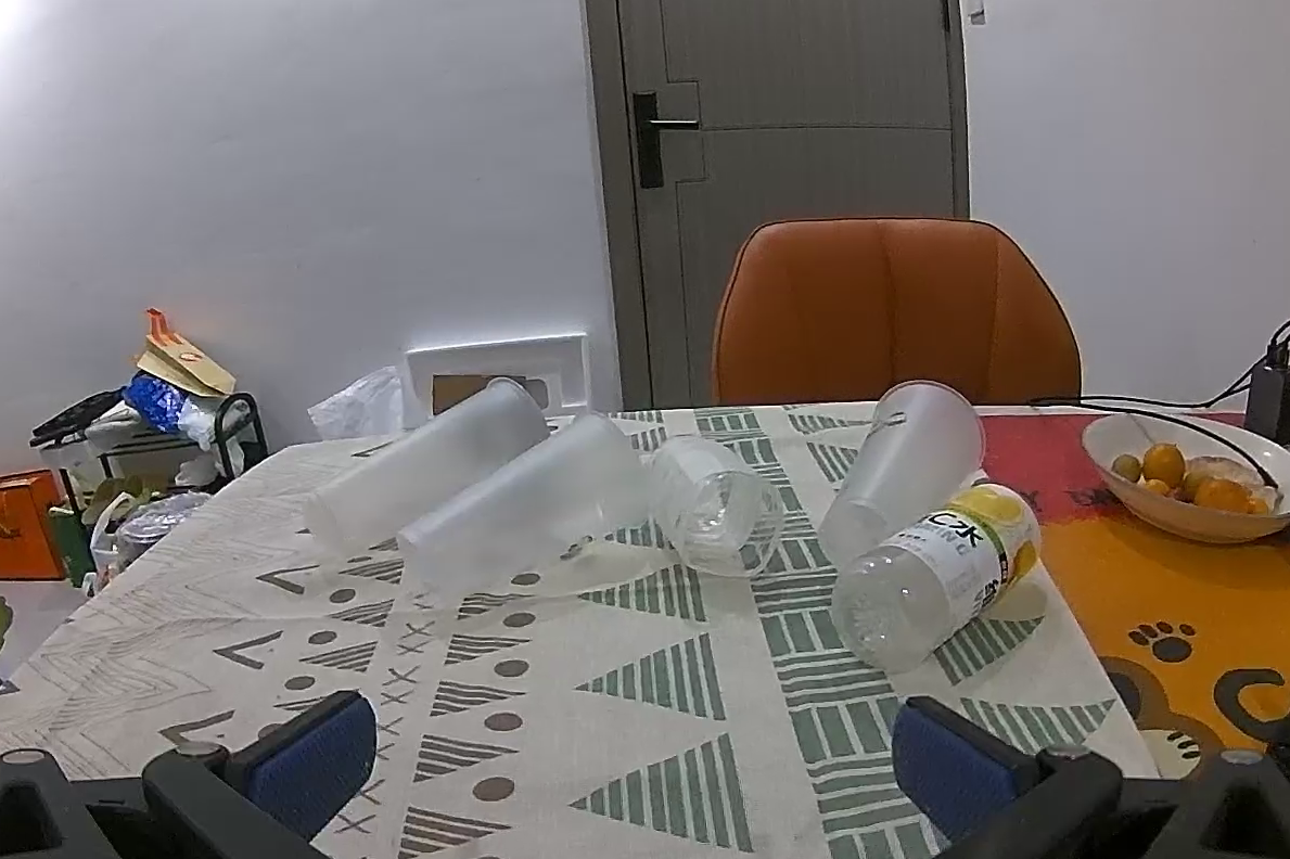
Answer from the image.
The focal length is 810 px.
To pick up the translucent plastic cup at (724, 517), how wide is it across, in millimeters?
68

Give me the longest visible dimension of the translucent plastic cup at (724, 517). Report lengths in millimeters.
98

What's the spatial distance between the fruit bowl at (1115, 434) and the translucent plastic cup at (724, 517), in millimeters?
356

